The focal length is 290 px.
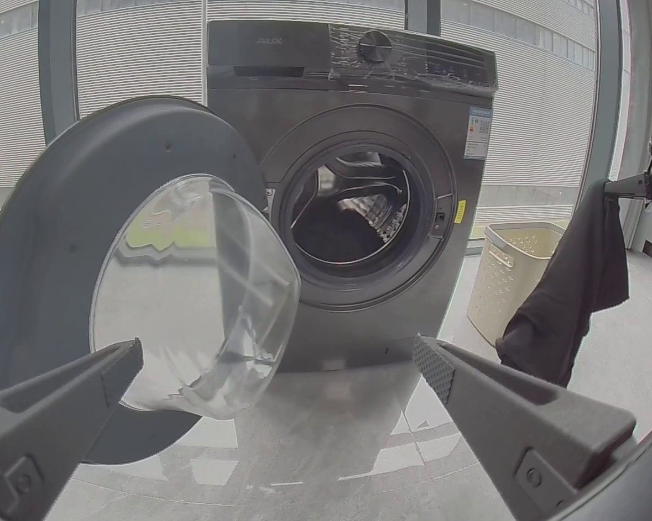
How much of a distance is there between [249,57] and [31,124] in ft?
3.942

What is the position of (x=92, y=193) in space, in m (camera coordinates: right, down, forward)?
(-0.170, -0.043, 0.163)

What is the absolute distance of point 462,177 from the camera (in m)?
0.595

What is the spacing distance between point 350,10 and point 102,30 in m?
1.015

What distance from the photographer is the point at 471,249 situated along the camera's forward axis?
4.960 feet

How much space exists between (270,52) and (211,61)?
0.102 m

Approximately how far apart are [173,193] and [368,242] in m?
0.593

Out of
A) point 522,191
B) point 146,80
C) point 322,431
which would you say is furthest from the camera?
point 522,191

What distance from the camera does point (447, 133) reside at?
536mm

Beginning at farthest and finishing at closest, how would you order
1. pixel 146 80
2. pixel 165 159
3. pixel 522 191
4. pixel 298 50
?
pixel 522 191, pixel 146 80, pixel 298 50, pixel 165 159

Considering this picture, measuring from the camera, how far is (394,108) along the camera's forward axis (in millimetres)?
486

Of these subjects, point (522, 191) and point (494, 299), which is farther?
point (522, 191)

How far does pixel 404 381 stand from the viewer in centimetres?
81.6

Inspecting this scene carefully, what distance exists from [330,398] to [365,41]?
0.814 metres

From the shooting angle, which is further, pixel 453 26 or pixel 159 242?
pixel 453 26

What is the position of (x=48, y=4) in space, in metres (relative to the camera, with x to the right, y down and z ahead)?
(-0.979, -0.887, 0.448)

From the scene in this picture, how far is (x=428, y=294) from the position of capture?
0.743 meters

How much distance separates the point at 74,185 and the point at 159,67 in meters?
1.048

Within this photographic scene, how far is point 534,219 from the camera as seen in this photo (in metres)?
1.635

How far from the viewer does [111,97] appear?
812 millimetres

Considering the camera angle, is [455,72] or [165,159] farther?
[455,72]

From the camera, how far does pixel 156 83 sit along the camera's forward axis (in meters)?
0.836

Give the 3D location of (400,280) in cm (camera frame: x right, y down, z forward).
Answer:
(17.6, 5.1, 69.9)
